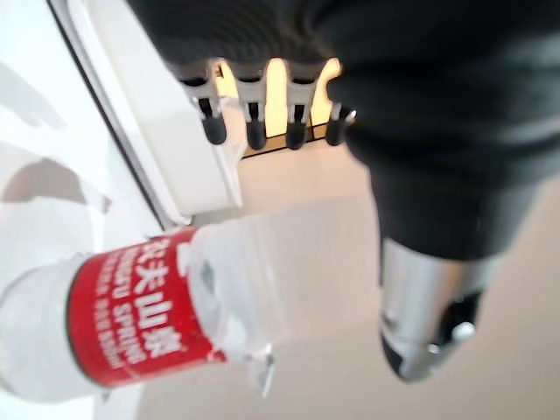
Measured from the camera, the closer of the spot at pixel <195, 88> and the spot at pixel <398, 24> is the spot at pixel <398, 24>.
The estimated depth of the spot at pixel <414, 33> from the camera is 44mm.
Relative to the camera, the spot at pixel <131, 144> is deeper than the spot at pixel <332, 94> by 161mm.
The straight-line distance between the spot at pixel <195, 88> and the spot at pixel <131, 144> is 122mm.
